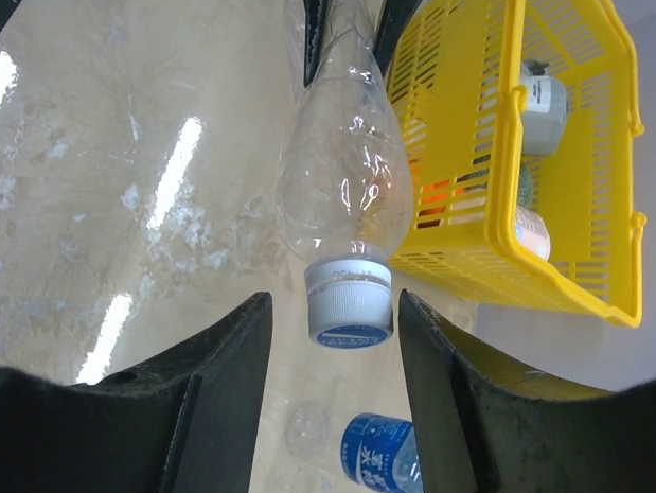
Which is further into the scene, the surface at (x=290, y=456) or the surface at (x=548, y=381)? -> the surface at (x=290, y=456)
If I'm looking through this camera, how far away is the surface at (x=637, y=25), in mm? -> about 696 millimeters
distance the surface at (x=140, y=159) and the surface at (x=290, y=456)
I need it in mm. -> about 355 millimeters
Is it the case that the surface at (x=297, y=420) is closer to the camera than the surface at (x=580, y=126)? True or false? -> true
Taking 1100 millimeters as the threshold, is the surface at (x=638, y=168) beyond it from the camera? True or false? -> false
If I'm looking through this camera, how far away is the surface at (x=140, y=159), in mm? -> about 409 millimeters
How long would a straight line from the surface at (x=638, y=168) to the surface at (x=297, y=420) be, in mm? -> about 601 millimeters
